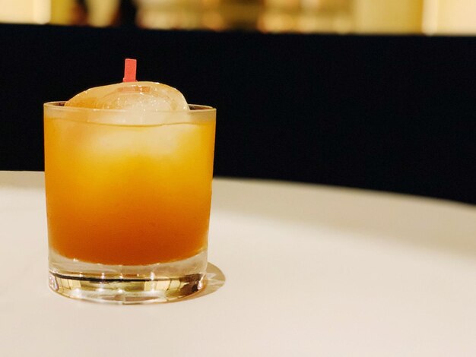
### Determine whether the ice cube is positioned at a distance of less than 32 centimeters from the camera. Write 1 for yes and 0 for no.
0

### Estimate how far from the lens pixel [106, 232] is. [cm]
47 centimeters

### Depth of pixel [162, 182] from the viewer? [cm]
48 centimeters

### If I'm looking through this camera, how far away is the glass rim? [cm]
48 centimeters

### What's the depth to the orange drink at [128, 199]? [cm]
47 centimeters

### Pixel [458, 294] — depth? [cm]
50 centimeters

